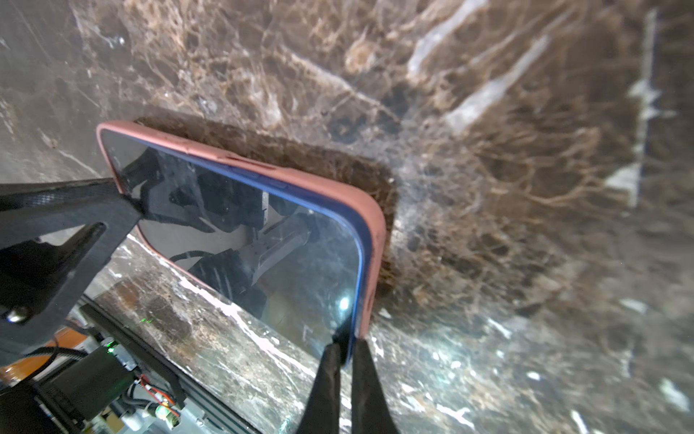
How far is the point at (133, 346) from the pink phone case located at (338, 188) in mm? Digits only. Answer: 388
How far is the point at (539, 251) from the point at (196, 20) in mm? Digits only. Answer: 127
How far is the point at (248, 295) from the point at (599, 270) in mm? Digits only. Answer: 122
